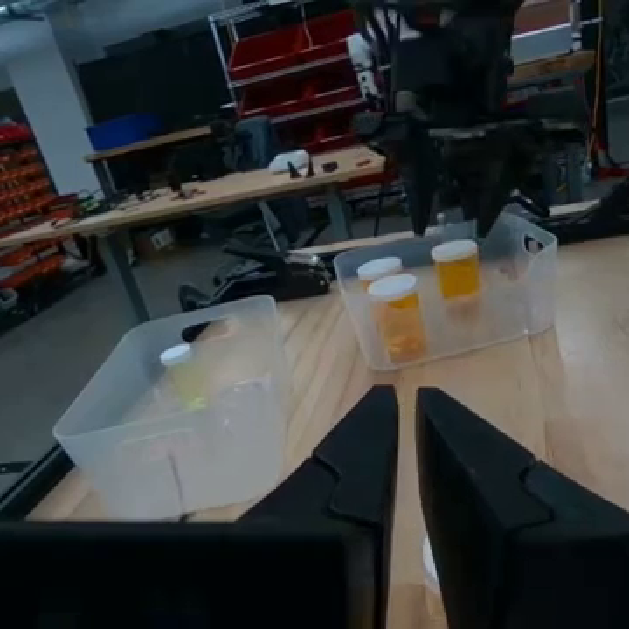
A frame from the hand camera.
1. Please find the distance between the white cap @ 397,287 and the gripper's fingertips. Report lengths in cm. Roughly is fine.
40 cm
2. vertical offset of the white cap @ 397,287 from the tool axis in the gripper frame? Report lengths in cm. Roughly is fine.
down: 9 cm
